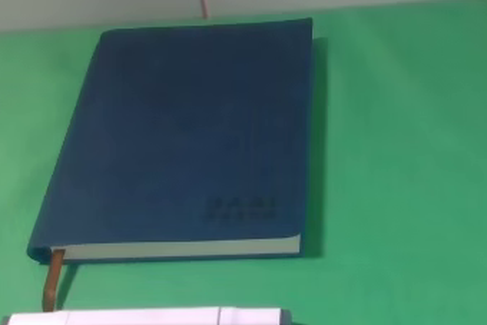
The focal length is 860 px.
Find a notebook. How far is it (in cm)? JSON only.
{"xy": [182, 162], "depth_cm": 53.2}
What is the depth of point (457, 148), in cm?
54.8
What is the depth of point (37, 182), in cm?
55.5
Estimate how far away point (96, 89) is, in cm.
59.2
